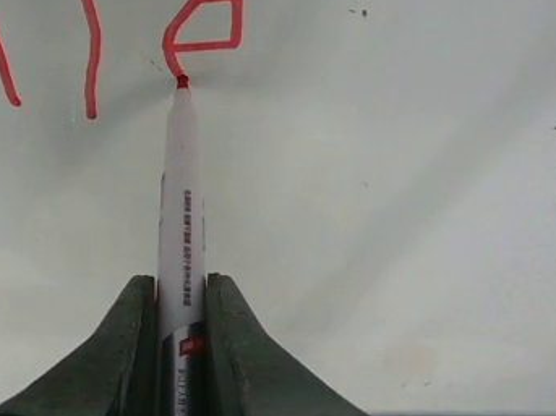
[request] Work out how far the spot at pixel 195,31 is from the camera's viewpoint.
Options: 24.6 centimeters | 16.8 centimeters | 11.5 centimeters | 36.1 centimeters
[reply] 16.8 centimeters
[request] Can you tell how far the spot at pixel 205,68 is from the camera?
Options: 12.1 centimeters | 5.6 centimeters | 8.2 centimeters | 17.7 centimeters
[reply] 17.7 centimeters
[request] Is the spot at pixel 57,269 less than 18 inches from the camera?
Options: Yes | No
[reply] Yes
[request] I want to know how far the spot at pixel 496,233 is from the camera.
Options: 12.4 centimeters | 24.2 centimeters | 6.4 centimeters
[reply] 24.2 centimeters
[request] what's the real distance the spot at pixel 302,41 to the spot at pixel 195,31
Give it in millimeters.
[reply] 26 millimeters.
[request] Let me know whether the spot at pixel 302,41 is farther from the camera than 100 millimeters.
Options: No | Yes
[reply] Yes
